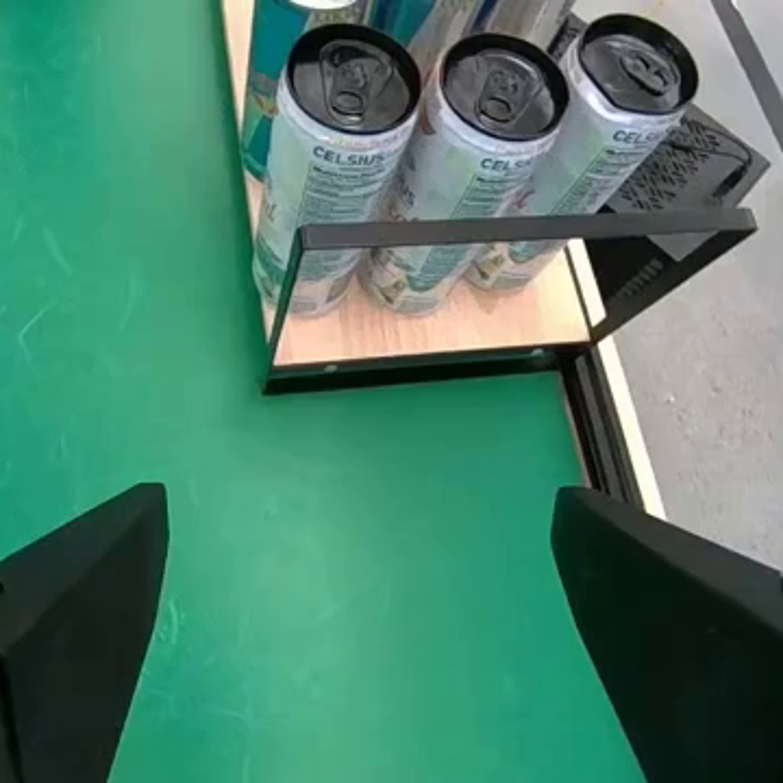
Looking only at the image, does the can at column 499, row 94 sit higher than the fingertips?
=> yes
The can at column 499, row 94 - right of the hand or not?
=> yes
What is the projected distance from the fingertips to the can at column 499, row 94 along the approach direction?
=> roughly 209 millimetres
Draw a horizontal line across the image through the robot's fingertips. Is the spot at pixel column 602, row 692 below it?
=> yes
